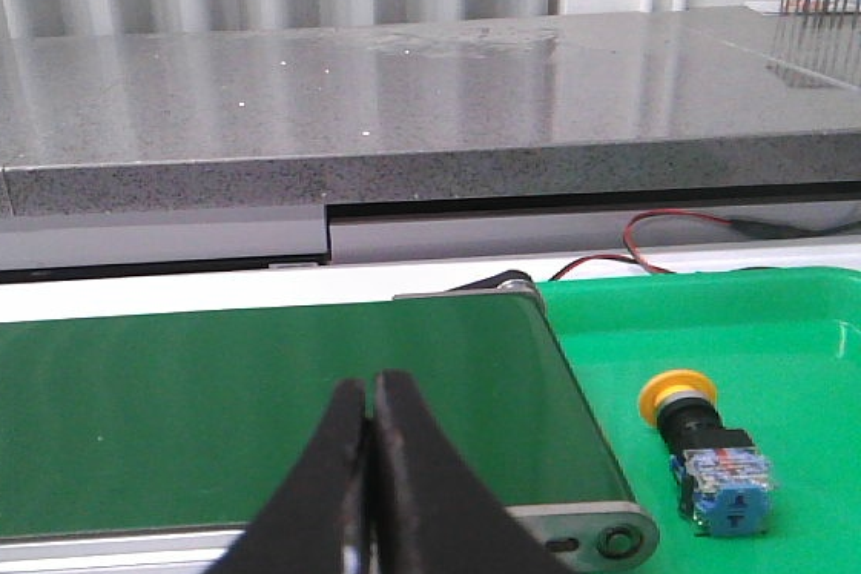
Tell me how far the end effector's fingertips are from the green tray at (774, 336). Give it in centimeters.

approx 42.6cm

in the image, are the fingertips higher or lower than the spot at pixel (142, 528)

higher

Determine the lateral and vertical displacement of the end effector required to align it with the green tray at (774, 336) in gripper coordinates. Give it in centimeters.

right: 24.3cm and down: 15.4cm

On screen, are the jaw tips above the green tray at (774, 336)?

no

